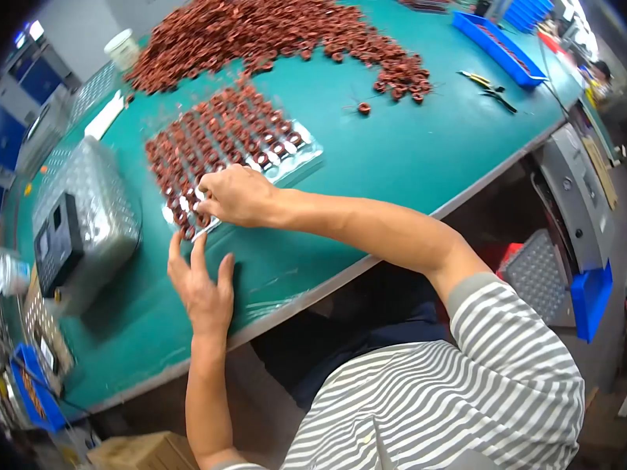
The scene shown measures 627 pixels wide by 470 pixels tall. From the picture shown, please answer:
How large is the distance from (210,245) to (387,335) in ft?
1.295

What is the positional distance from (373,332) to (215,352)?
332 mm

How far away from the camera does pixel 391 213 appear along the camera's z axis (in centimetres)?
27.4

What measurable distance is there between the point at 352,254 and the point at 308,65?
0.443 m

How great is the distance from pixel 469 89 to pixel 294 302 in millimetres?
666

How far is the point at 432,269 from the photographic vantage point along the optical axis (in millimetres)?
271

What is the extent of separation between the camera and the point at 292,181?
38.1cm

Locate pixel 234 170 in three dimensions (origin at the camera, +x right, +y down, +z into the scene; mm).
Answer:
(-98, -80, 280)

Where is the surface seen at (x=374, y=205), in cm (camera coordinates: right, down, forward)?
(7.2, -3.6, 28.1)

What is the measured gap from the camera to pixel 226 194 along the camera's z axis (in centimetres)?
27.1

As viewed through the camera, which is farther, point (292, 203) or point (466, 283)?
point (292, 203)

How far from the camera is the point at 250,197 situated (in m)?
0.271

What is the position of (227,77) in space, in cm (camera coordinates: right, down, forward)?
(-19.0, -34.7, 42.1)

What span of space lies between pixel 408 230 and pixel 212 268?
27.6 cm

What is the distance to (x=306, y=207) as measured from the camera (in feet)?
0.907

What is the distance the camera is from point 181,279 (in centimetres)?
29.8

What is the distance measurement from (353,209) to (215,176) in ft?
0.578

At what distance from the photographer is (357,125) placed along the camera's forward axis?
1.381 ft

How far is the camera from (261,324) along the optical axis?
34.2cm
